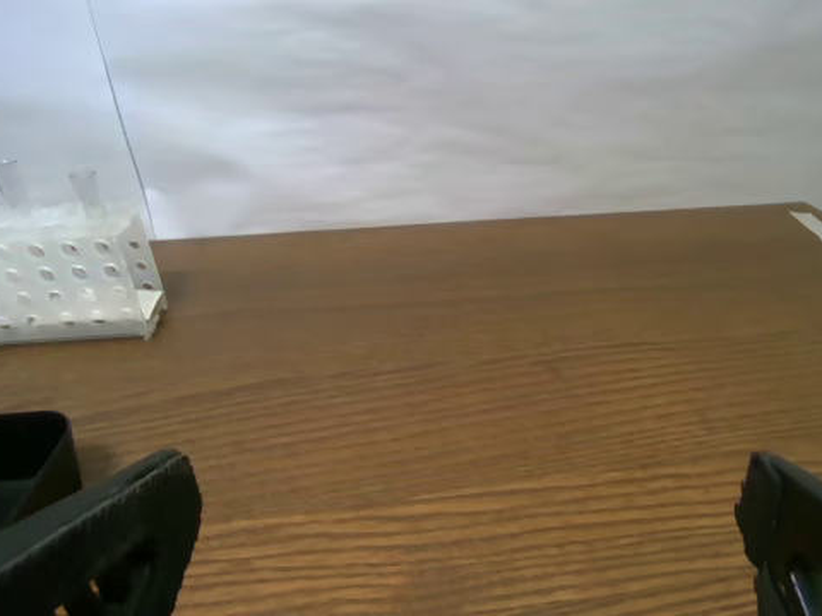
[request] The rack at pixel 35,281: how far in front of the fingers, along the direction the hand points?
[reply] Around 26cm.
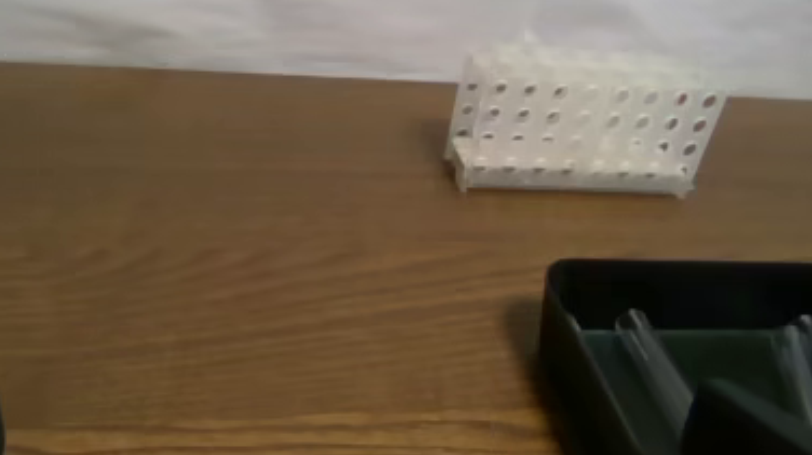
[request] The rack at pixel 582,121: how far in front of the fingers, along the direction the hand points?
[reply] Around 38cm.
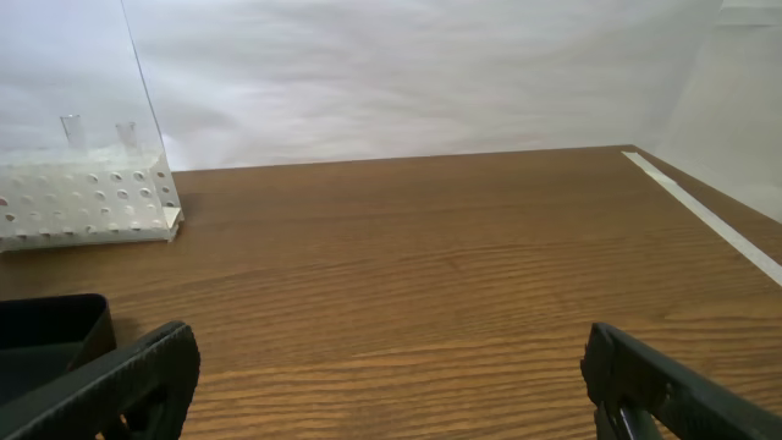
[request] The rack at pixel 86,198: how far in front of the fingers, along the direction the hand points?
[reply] Around 26cm.
